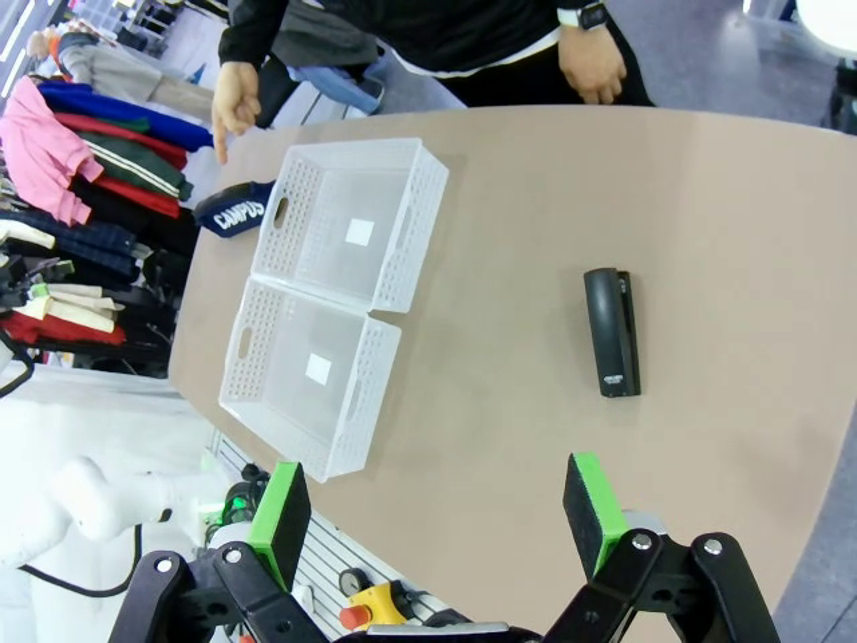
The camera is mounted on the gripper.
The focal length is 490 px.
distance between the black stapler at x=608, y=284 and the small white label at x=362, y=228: 39.3 centimeters.
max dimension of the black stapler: 11.3 centimeters.
